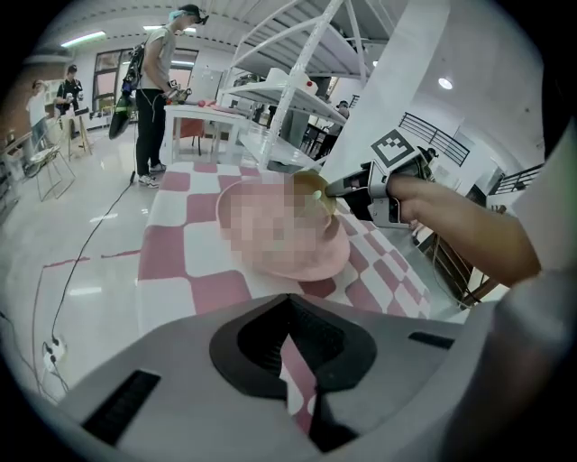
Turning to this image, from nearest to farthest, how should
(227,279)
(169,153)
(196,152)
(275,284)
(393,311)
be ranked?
(227,279), (275,284), (393,311), (169,153), (196,152)

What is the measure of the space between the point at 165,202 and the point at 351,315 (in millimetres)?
294

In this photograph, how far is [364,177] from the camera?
209 millimetres

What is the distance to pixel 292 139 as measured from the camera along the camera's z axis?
64.78 inches

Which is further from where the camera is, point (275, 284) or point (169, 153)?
point (169, 153)

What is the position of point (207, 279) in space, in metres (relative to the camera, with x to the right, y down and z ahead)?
(-0.095, 0.060, 0.145)

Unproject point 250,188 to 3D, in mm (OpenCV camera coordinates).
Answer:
(-75, -84, 268)

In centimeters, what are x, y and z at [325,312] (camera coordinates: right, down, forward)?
(2.3, 5.0, 7.3)

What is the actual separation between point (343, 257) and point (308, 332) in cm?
16.9

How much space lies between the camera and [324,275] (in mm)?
178

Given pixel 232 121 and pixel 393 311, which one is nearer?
pixel 393 311

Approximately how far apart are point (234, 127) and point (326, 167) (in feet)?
2.557

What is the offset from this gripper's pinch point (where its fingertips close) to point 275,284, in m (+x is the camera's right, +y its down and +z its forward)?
(-0.023, 0.022, 0.066)

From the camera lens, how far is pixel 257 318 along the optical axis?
65mm

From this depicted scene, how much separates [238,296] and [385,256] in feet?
1.304

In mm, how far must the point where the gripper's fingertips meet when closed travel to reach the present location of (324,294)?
106

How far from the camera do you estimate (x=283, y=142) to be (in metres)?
1.291

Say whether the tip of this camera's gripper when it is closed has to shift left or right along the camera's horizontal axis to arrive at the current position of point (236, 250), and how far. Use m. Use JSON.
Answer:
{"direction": "left", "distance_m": 0.080}

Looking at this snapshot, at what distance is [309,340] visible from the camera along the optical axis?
0.072 meters

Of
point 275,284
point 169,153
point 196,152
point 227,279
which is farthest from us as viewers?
point 196,152

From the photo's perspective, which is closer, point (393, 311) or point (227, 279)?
point (227, 279)

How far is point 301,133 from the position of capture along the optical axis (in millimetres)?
1602

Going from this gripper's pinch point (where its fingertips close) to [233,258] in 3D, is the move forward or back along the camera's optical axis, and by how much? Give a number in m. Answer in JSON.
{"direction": "forward", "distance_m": 0.069}

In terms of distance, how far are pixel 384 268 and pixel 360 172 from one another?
0.252 metres

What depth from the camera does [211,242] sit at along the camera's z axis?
0.597 feet

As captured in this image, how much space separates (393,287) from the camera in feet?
0.861

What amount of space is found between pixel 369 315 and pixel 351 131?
98.9cm
